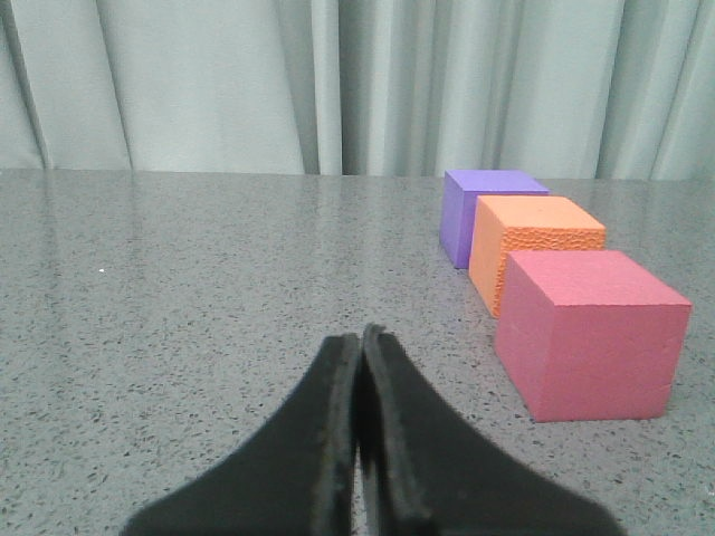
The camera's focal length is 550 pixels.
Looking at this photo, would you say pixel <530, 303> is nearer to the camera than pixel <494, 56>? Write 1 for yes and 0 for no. 1
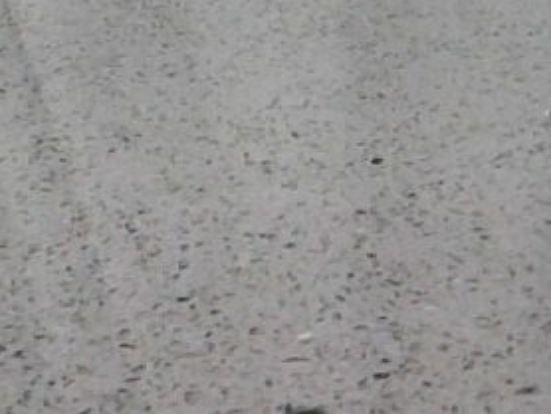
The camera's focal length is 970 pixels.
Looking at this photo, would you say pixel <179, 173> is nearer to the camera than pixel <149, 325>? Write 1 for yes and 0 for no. 0
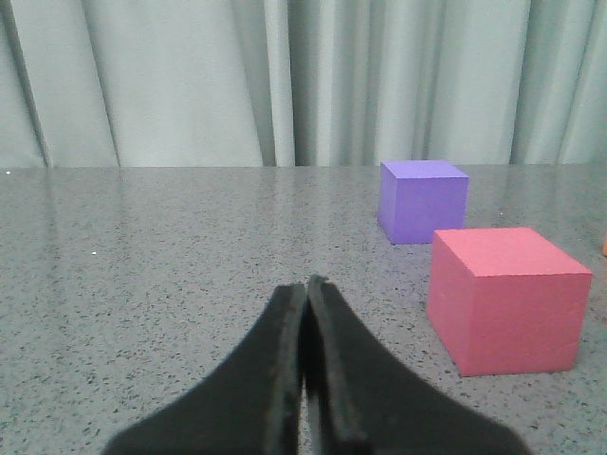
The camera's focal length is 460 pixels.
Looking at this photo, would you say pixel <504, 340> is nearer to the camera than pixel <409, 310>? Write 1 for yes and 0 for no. 1
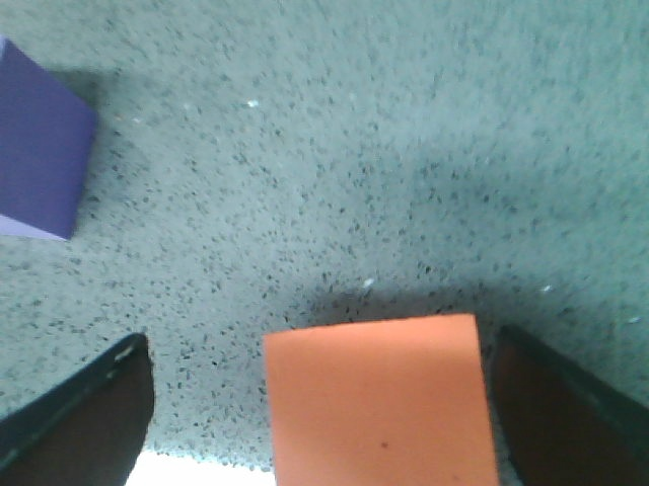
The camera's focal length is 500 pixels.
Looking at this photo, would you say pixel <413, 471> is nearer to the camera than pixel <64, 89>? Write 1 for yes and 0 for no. 1
